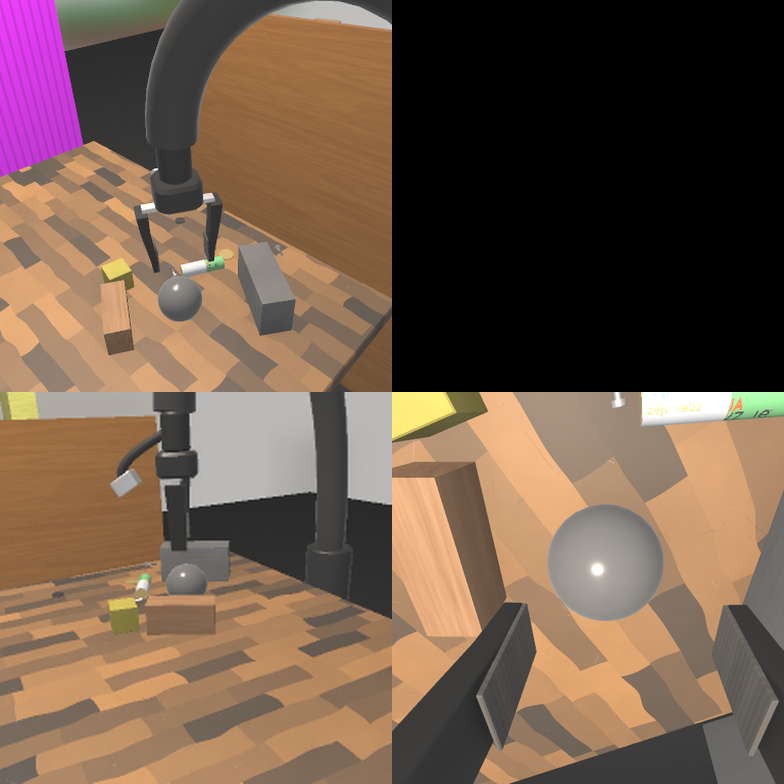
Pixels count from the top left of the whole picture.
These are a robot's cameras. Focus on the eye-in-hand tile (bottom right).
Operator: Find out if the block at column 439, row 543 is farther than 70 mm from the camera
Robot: Yes.
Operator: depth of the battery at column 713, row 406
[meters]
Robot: ~0.126 m.
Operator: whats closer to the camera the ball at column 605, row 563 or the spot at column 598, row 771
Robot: The ball at column 605, row 563.
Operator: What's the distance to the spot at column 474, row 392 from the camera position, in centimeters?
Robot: ~14.5 cm.
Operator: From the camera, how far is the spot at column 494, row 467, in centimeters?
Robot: ~16.9 cm.
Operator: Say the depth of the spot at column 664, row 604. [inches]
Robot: ~8.2 in.
